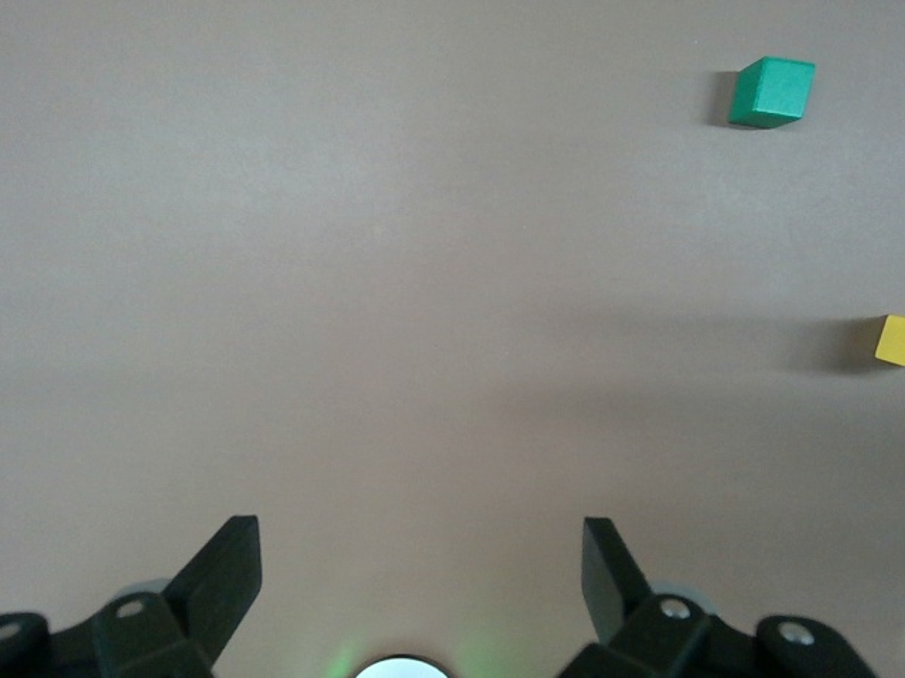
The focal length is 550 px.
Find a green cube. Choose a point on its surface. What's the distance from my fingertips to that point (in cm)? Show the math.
Where the fingertips would meet: pixel (422, 552), depth ≈ 16.4 cm
Green cube: pixel (774, 85), depth ≈ 50.5 cm
Ahead = object depth - fingertip depth = 50.5 - 16.4 = 34.1 cm
Right of the fingertips ≈ 30.6 cm
Down from the fingertips ≈ -30.4 cm
Distance = √(ahead² + right² + down²) = √(34.1² + 30.6² + (-30.4)²) = 55.0 cm
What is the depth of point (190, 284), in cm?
60.0
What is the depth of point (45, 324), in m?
0.611
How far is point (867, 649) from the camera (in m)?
0.681
